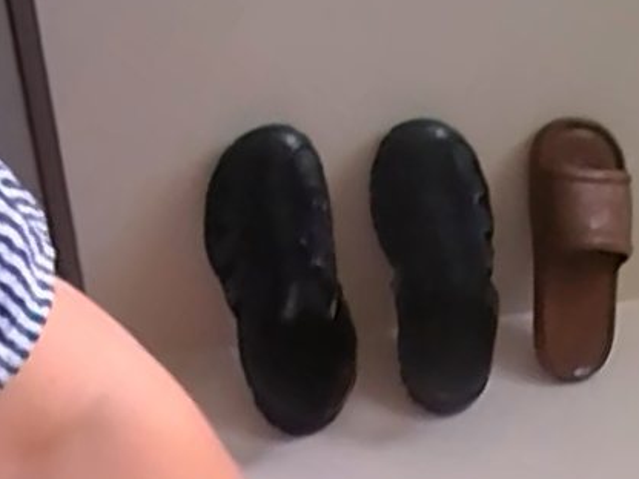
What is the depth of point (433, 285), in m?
0.913
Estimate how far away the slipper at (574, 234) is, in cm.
105.1
